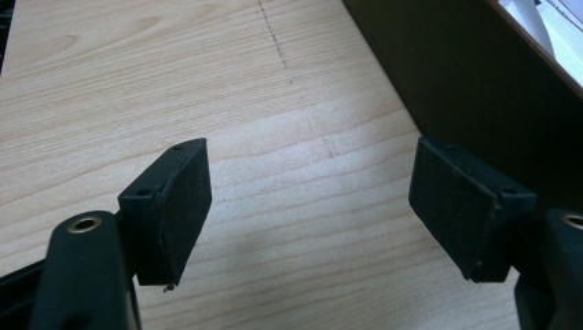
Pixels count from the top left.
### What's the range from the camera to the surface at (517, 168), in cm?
9 cm.

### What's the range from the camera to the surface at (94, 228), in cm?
6 cm.

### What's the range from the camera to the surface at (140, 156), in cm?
14 cm.

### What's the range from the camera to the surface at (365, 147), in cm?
14 cm.

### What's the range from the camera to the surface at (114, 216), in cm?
7 cm.

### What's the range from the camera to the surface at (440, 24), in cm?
11 cm.

